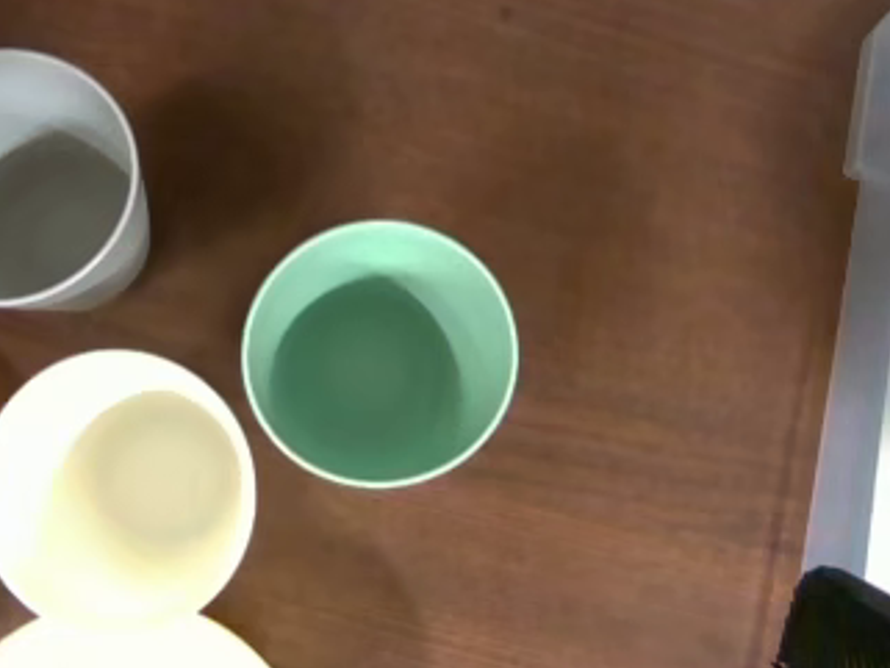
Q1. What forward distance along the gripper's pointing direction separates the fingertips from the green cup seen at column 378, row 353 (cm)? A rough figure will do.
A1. 23 cm

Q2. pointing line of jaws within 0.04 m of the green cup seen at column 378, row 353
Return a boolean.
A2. false

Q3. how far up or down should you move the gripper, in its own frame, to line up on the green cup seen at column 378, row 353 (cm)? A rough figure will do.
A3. down 9 cm

